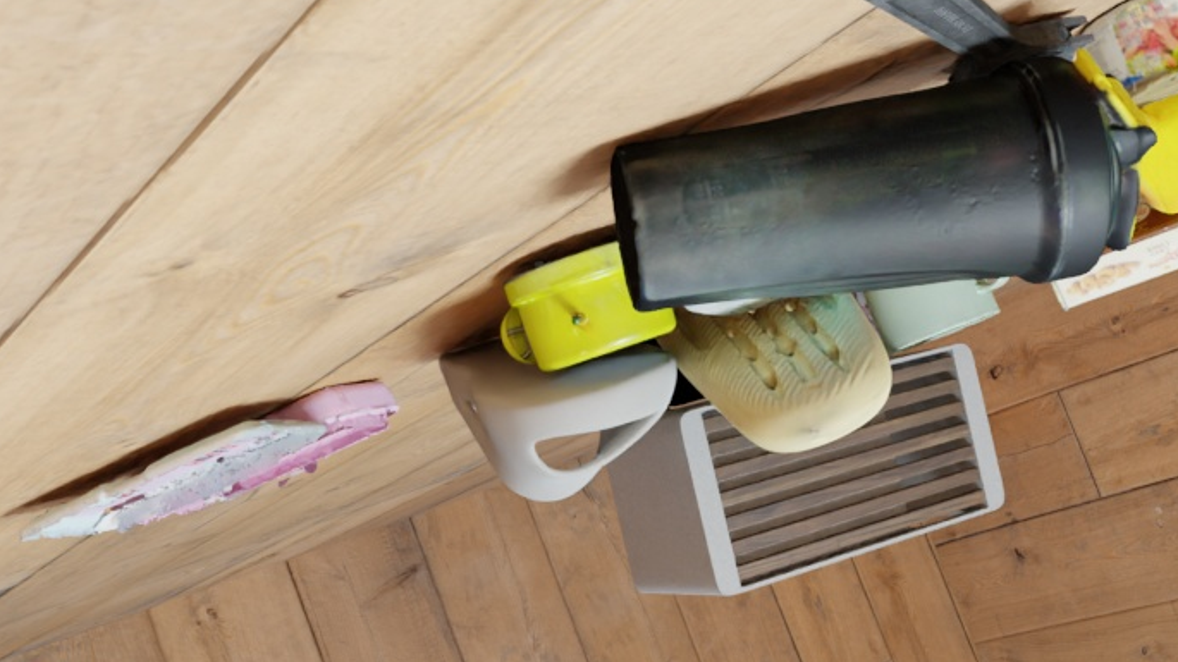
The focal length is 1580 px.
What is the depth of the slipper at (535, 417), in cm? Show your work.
Edge pixels: (444, 377), (678, 376)
Physical span across the line of sight ≈ 13.6 cm
Span in the image = √((678 − 444)² + (377 − 376)²) = 234 px
Depth = focal length × physical span ÷ span in the image = 1580 × 13.6 ÷ 234 = 91.8 cm
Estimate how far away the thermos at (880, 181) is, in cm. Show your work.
Edge pixels: (621, 260), (1149, 146)
Physical span across the line of sight ≈ 22.4 cm
Span in the image = √((1149 − 621)² + (260 − 146)²) = 540 px
Depth = focal length × physical span ÷ span in the image = 1580 × 22.4 ÷ 540 = 65.5 cm
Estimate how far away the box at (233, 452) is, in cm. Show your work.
Edge pixels: (28, 540), (391, 392)
Physical span across the line of sight ≈ 24.3 cm
Span in the image = √((391 − 28)² + (540 − 392)²) = 392 px
Depth = focal length × physical span ÷ span in the image = 1580 × 24.3 ÷ 392 = 97.9 cm
